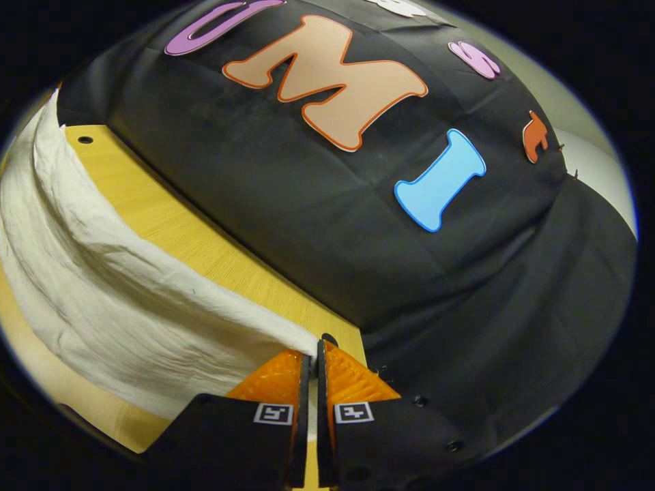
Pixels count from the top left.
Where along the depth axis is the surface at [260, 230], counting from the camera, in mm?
435 mm, roughly.
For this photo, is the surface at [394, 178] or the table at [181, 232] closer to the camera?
It looks like the table at [181, 232] is nearer.
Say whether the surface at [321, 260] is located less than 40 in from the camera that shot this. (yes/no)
Yes
